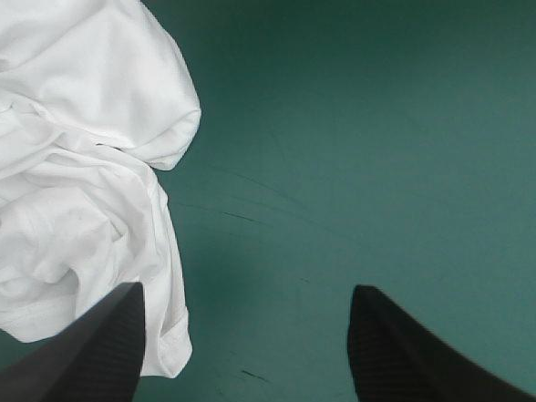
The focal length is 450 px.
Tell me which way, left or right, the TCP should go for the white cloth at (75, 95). left
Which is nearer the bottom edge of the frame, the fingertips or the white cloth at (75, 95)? the fingertips
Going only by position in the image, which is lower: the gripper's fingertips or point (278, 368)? point (278, 368)
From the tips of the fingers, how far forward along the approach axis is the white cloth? approx. 0.186 meters
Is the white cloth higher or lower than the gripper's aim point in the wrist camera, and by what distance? 0.033 meters up
